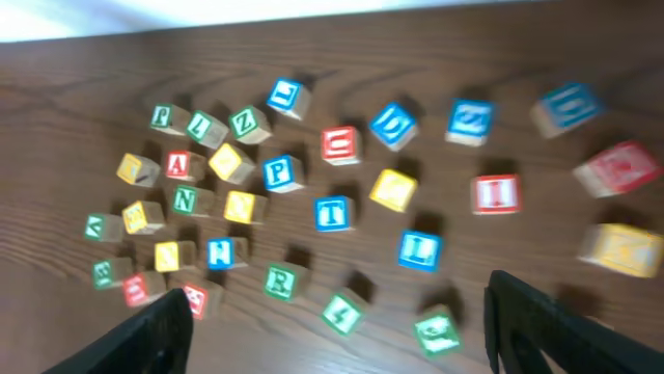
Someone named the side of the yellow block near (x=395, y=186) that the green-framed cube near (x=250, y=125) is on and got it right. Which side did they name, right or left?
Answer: left
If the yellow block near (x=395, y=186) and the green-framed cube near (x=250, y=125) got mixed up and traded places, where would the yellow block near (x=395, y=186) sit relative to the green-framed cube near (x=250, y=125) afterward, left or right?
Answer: left
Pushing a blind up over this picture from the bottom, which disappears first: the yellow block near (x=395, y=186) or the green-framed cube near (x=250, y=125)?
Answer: the yellow block
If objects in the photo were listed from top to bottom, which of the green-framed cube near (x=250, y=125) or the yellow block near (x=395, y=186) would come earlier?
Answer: the green-framed cube
